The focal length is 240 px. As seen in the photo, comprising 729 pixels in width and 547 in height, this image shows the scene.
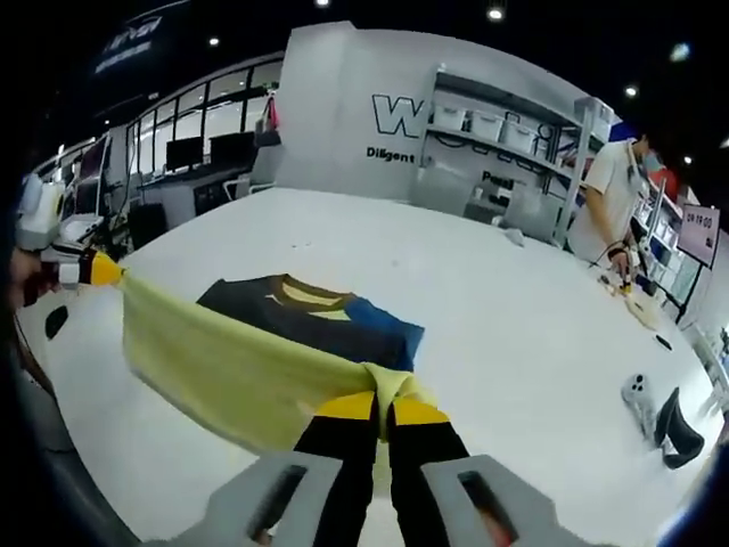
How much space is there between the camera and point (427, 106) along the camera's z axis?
4.985ft

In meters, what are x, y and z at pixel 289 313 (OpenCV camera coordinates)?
(-0.122, 0.039, 0.317)

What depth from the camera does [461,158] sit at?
2.218 m

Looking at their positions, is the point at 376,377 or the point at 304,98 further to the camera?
the point at 304,98

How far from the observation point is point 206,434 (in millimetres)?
155

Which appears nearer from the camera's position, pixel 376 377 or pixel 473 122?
pixel 376 377

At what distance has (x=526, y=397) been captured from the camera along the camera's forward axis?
0.805ft

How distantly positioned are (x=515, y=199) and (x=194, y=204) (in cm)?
277.7

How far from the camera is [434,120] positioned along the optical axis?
1629 mm

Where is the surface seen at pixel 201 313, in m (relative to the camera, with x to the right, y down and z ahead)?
(-0.145, 0.023, 0.158)

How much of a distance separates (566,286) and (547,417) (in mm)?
510

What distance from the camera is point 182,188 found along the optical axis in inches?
57.79

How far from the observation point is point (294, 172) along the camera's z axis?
2397 mm

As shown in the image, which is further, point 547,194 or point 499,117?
point 547,194

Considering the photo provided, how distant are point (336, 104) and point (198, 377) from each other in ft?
9.099

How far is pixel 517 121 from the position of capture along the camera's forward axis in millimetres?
1863

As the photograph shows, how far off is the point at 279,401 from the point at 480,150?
9.078 ft

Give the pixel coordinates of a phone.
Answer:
(638, 393)
